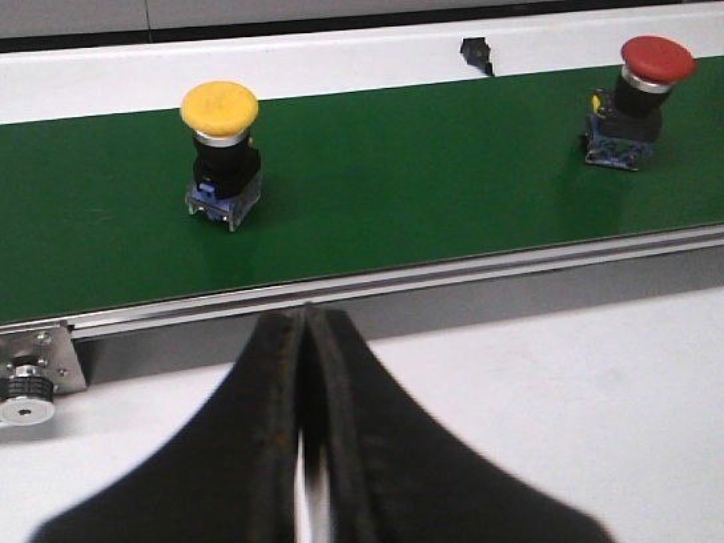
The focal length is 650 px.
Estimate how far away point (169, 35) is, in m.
0.60
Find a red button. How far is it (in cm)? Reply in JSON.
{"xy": [658, 60], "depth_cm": 35.9}
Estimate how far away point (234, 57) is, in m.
0.58
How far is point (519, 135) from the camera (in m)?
0.42
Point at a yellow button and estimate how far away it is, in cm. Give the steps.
Location: (220, 108)
Endpoints: (181, 109), (257, 109)
Size in the image = 257 - 181 = 76 px
Actual size ~ 3.6 cm
Depth = focal length * actual size / size in the image = 650 * 3.6 / 76 = 30.8 cm
